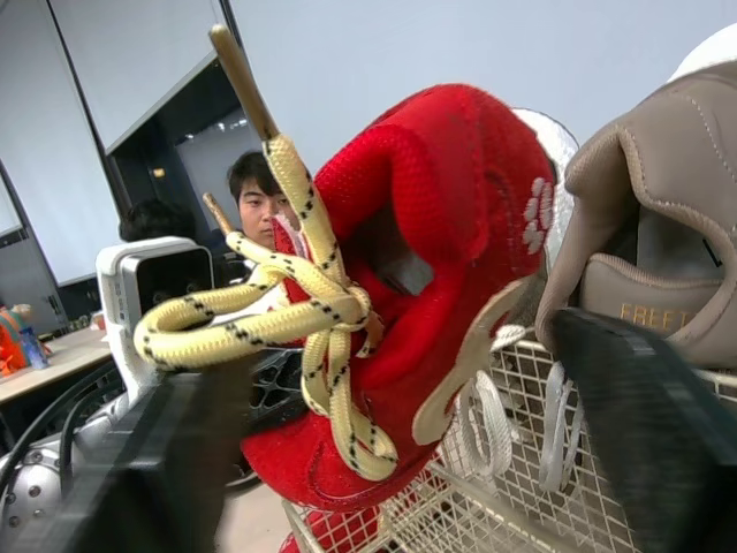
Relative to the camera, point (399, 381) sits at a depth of 9.1 centimetres.
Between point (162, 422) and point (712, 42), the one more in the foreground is point (162, 422).
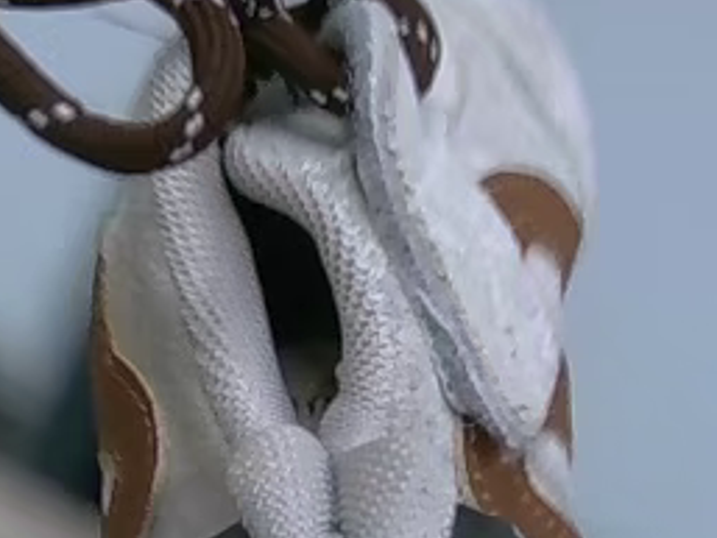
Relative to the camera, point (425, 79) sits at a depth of 10.4 centimetres.
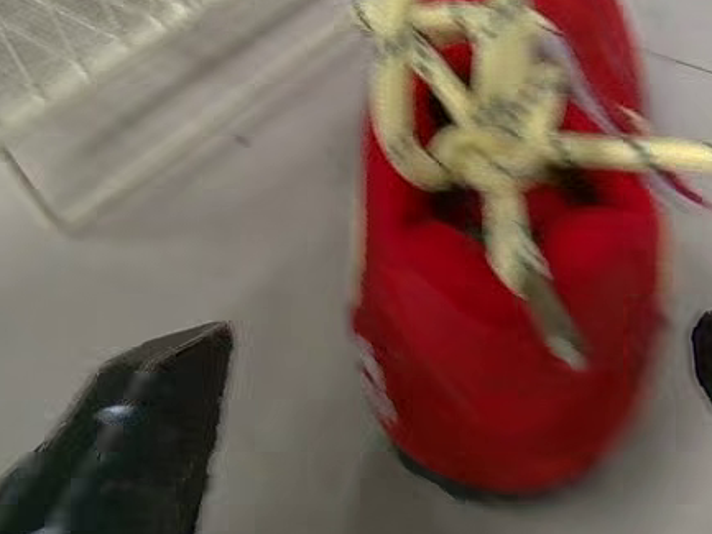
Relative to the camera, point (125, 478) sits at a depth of 6.6 centimetres.
